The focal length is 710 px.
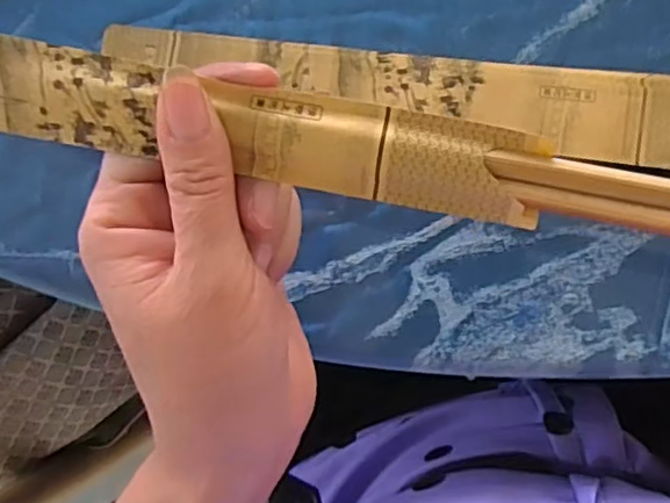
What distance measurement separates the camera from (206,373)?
7.91 inches

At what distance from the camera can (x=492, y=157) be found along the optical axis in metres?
0.187

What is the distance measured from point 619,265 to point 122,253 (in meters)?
0.190

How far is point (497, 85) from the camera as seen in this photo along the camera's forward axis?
27.5cm

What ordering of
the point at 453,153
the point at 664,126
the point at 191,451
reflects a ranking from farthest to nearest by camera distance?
the point at 664,126 → the point at 191,451 → the point at 453,153

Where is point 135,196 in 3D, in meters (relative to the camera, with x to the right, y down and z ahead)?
(-0.059, -0.017, 0.207)

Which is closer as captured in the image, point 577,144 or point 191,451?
point 191,451

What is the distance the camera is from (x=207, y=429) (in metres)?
0.208

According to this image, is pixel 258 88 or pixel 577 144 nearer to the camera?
pixel 258 88

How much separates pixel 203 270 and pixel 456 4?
0.172 m

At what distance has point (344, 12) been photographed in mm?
298

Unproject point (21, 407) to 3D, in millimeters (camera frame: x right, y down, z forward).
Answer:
(-238, 116, 544)

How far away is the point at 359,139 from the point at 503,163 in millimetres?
39

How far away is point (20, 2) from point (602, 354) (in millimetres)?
297

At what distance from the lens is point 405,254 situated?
293 mm

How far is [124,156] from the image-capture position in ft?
0.688

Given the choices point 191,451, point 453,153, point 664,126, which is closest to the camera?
point 453,153

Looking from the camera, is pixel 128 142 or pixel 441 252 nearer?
pixel 128 142

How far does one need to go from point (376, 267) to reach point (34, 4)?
0.653ft

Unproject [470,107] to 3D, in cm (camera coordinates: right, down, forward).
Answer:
(5.4, -5.8, 27.6)

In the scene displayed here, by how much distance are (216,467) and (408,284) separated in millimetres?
114

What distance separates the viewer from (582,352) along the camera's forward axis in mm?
284

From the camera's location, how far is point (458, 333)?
0.289 meters
